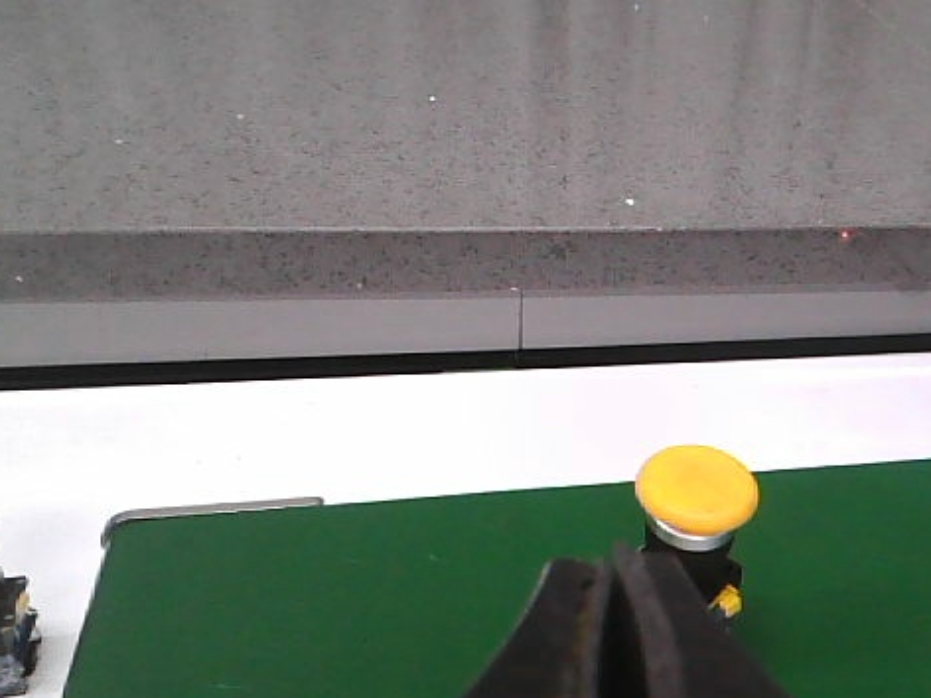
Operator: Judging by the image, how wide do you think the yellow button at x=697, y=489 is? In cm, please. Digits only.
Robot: 4.0
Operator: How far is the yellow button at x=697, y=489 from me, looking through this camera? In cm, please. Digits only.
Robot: 31.4
